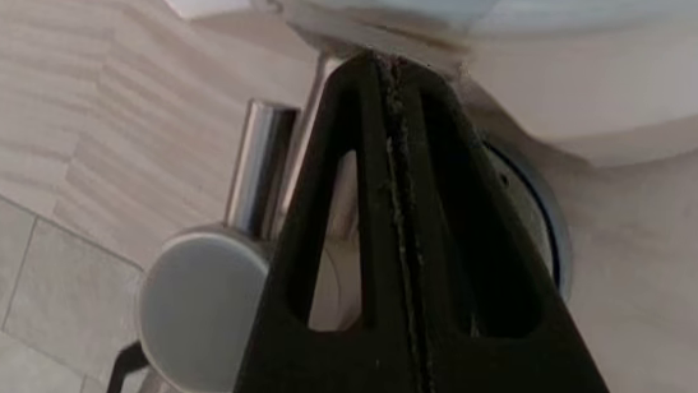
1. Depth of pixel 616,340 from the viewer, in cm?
Around 35 cm.
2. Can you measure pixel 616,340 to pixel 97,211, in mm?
That's roughly 265 mm.
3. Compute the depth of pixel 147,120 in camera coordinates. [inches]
Estimated at 17 in.
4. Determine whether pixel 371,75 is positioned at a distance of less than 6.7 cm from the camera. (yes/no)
No
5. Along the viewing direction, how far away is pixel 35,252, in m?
Roughly 1.36 m from the viewpoint.
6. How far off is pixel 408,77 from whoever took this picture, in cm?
The depth is 12 cm.
